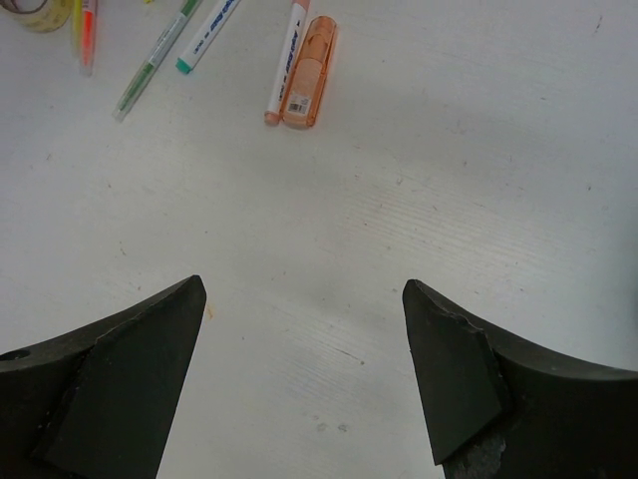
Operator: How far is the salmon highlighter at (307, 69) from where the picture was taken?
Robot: 11.3 inches
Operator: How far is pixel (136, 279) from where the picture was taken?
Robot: 12.3 inches
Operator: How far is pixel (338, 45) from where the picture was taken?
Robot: 11.7 inches
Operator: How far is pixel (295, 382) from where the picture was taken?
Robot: 11.2 inches
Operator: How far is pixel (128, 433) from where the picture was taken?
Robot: 3.6 inches
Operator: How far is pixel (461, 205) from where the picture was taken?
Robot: 10.8 inches
